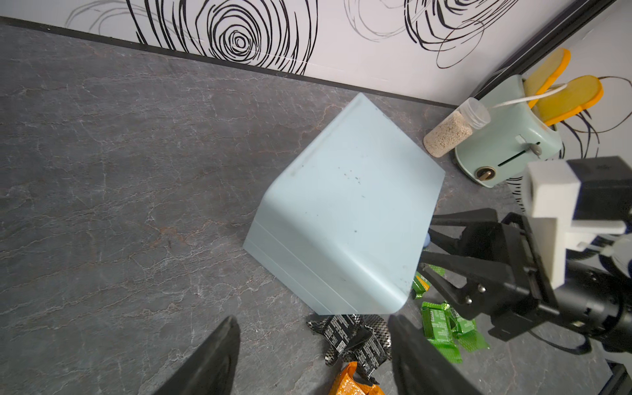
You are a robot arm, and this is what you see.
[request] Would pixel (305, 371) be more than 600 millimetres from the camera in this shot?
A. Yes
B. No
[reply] B. No
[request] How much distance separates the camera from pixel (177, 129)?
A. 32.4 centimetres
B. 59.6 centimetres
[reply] A. 32.4 centimetres
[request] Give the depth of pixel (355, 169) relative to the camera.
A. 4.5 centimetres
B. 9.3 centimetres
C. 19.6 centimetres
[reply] C. 19.6 centimetres
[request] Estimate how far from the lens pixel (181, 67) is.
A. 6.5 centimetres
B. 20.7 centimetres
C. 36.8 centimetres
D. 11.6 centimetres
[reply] C. 36.8 centimetres
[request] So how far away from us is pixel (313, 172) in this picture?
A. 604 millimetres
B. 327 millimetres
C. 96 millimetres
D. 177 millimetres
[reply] D. 177 millimetres
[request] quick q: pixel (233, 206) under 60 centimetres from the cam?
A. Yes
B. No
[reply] A. Yes
